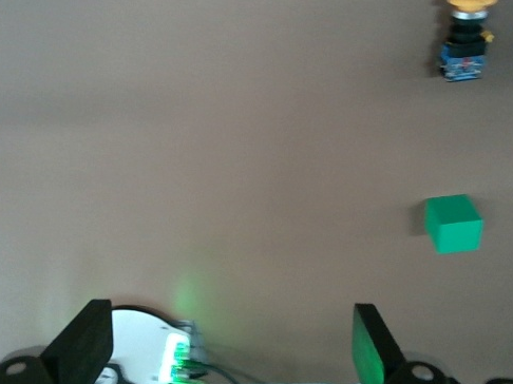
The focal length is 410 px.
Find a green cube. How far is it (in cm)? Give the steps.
Pixel: (453, 224)
Opposite edges: (425, 226), (482, 221)
Apparent span = √((482 − 425)² + (226 − 221)²) = 57 px
Real span ≈ 6.7 cm
Distance from the camera = focal length × real span ÷ apparent span = 410 × 6.7 ÷ 57 = 48.2 cm
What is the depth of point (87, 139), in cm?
48.3
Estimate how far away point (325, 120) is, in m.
0.46
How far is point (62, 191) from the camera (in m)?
0.53
